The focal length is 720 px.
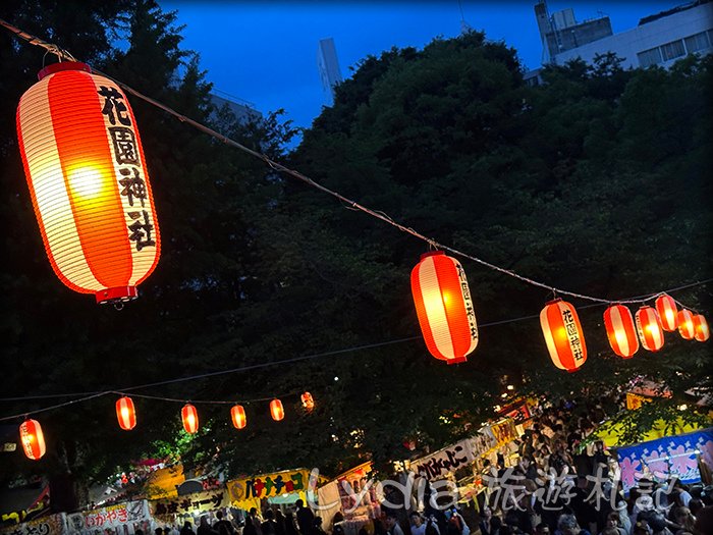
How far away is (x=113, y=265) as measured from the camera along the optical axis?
412 centimetres

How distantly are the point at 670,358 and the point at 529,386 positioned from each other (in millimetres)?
2821

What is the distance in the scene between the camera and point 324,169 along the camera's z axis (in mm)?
18656

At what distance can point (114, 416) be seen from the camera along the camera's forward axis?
16.5 meters

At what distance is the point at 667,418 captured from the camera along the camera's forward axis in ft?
45.2

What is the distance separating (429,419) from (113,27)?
39.4 ft

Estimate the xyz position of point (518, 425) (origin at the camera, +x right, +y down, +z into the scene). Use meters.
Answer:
(4.57, 4.44, 20.39)

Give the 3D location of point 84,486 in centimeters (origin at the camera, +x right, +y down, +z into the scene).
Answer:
(-757, 608, 2012)

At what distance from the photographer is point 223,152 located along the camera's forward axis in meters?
17.7

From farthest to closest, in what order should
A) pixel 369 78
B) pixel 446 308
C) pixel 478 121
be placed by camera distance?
pixel 369 78 > pixel 478 121 > pixel 446 308

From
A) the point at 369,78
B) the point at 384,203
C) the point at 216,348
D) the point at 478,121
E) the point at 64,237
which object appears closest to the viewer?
the point at 64,237

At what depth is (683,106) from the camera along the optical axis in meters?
21.1

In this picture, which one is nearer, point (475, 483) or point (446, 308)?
point (446, 308)

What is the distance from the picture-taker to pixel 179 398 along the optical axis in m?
15.7

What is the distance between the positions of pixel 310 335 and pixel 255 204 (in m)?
3.61

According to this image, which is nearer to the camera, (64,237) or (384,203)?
(64,237)

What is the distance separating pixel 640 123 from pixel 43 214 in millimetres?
21210

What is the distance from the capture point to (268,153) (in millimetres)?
22891

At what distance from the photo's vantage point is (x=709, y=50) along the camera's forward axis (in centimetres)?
3809

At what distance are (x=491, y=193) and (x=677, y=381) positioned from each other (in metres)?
6.70

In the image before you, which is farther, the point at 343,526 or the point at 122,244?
the point at 343,526

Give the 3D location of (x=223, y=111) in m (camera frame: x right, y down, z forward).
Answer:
(-4.01, -4.70, 21.86)

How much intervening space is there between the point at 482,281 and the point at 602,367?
303cm
